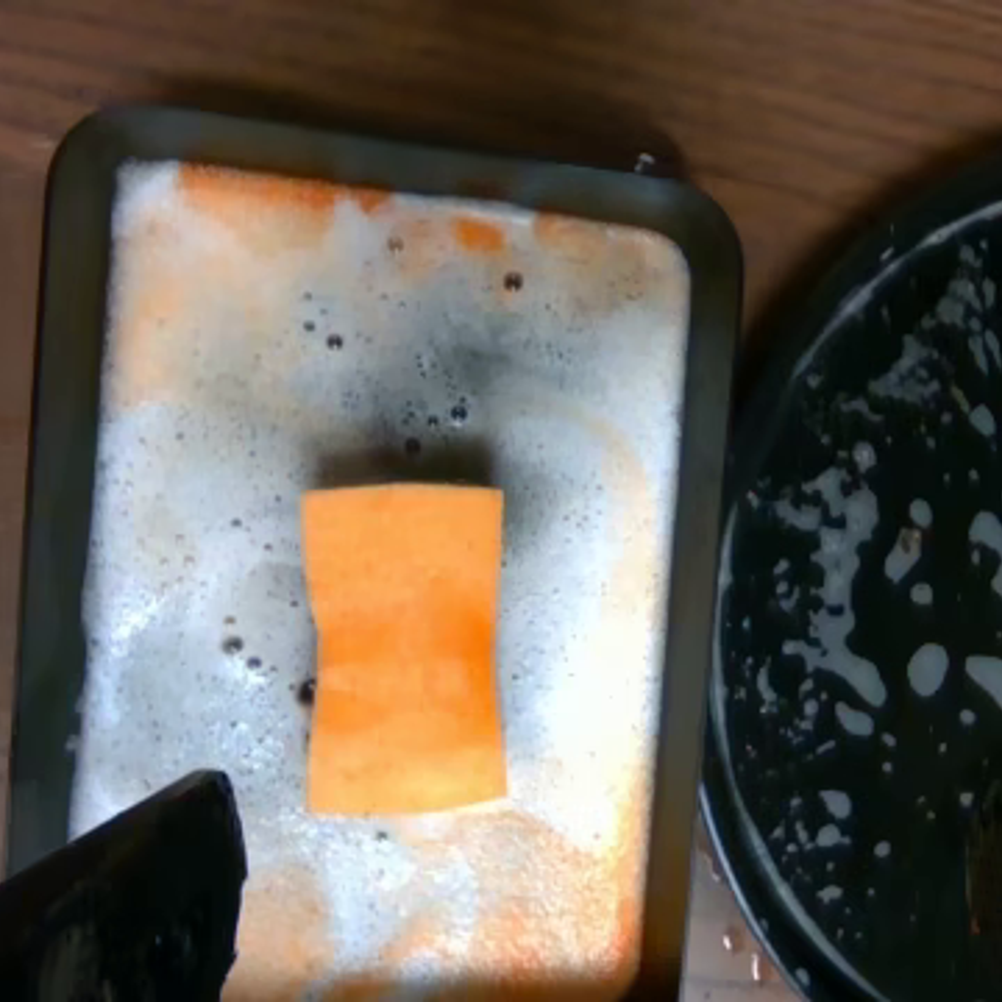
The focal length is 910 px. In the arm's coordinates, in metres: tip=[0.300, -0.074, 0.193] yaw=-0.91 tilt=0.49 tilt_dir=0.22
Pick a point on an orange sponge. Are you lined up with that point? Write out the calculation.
Orange sponge: at (404, 647)
Going straight down, the gripper lands at: (471, 612)
Offset right in the picture ≈ -0.019 m
Offset up in the picture ≈ -0.009 m
Picture right, in the arm's axes = (cos(yaw), sin(yaw)) = (cos(-0.91), sin(-0.91)) = (0.614, -0.790)
Picture up, in the arm's axes = (-sin(yaw), cos(yaw)) = (0.790, 0.614)
Move = offset right * picture right + offset up * picture up = -0.019 * (0.614, -0.790) + (-0.009) * (0.790, 0.614) = (-0.019, 0.009) m
Goal = tip + move = (0.300, -0.074) + (-0.019, 0.009) = (0.281, -0.065) m
Length of the move = sqrt((-0.019)^2 + 0.009^2) = 0.021 m
Lined up (within 0.02 m)? 0.021 >= 0.02, so no
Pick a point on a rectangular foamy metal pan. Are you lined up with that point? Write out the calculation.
Rectangular foamy metal pan: at (73, 502)
Going straight down, the gripper lands at: (471, 612)
Offset right in the picture ≈ -0.109 m
Offset up in the picture ≈ 0.030 m
Picture right, in the arm's axes = (cos(yaw), sin(yaw)) = (cos(-0.91), sin(-0.91)) = (0.614, -0.790)
Picture up, in the arm's axes = (-sin(yaw), cos(yaw)) = (0.790, 0.614)
Move = offset right * picture right + offset up * picture up = -0.109 * (0.614, -0.790) + 0.030 * (0.790, 0.614) = (-0.043, 0.105) m
Goal = tip + move = (0.300, -0.074) + (-0.043, 0.105) = (0.257, 0.031) m
Length of the move = sqrt((-0.043)^2 + 0.105^2) = 0.113 m
Lined up (within 0.02 m)? 0.113 >= 0.02, so no
